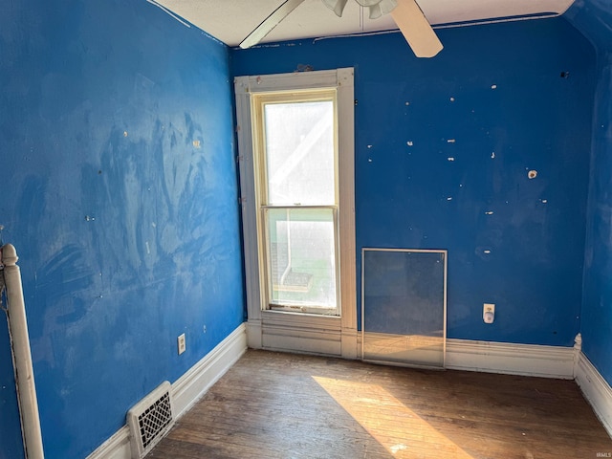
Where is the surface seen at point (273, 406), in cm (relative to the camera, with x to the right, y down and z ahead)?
(-20, 105, 239)

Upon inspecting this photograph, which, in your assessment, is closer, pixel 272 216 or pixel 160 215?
pixel 160 215

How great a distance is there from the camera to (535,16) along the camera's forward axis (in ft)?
7.83

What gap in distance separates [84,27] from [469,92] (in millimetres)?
2144

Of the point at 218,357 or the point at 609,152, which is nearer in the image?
the point at 609,152

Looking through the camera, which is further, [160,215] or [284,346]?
[284,346]

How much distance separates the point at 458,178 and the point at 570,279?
945 mm

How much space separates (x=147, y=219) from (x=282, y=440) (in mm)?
1335

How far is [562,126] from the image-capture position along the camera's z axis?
8.05 feet

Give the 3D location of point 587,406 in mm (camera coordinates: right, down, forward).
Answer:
(1612, 1015, 2309)

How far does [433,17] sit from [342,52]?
603 millimetres

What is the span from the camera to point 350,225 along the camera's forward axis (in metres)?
2.87

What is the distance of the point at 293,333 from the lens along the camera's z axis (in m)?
3.10

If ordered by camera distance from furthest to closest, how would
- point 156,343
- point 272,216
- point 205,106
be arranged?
point 272,216
point 205,106
point 156,343

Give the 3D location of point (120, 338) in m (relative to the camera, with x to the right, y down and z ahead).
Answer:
(-0.87, 0.51, 1.90)

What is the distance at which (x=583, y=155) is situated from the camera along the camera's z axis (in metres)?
2.45

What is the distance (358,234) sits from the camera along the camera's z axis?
287cm

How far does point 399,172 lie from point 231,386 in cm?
180

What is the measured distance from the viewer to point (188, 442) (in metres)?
2.09

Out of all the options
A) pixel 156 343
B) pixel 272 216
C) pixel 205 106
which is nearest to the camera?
pixel 156 343

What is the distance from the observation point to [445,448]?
2006mm

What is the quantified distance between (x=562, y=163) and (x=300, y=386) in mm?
2154

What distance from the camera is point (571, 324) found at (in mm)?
2584
